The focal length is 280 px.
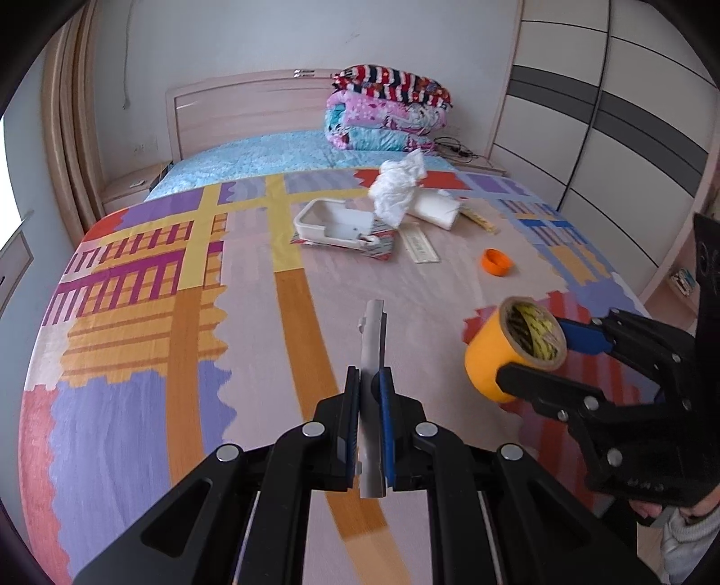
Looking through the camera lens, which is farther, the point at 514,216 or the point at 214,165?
the point at 214,165

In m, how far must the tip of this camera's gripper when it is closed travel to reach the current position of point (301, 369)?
0.06

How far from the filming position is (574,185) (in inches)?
51.69

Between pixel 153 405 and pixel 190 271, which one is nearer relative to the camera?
pixel 153 405

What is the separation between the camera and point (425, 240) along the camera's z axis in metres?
0.27

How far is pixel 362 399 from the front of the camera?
0.372 feet

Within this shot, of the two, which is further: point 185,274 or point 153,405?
point 185,274

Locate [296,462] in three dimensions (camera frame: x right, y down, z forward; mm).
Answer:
(-19, 41, 64)

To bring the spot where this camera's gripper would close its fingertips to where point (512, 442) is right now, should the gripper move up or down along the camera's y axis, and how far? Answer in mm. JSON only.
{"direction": "down", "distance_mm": 52}

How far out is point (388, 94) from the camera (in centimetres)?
112.4

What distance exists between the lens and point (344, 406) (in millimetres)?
92

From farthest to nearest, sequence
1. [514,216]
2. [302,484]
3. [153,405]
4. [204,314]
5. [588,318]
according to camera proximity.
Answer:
[514,216] → [588,318] → [204,314] → [153,405] → [302,484]

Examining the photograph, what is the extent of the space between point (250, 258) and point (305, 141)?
1.45 meters

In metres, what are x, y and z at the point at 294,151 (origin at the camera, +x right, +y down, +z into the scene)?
(-0.367, -0.775, 1.188)

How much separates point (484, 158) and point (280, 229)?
2219mm

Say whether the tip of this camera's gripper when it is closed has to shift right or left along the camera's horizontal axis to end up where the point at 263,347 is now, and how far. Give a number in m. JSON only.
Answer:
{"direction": "left", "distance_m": 0.069}

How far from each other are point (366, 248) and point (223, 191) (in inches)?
8.80

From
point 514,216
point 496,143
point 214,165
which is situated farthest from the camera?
point 496,143

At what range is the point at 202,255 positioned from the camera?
0.22 m

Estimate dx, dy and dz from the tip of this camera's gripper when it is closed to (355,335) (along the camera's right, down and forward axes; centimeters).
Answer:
(-0.9, -1.6, 5.8)

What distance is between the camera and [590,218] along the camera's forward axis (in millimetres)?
1268

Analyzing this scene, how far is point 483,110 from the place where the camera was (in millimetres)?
1643

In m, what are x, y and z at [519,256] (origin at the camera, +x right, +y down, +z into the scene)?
(0.177, -0.060, 0.285)

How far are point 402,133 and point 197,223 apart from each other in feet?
4.65

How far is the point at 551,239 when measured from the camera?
1.087ft

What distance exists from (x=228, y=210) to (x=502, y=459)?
1.081ft

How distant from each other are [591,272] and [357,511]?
400mm
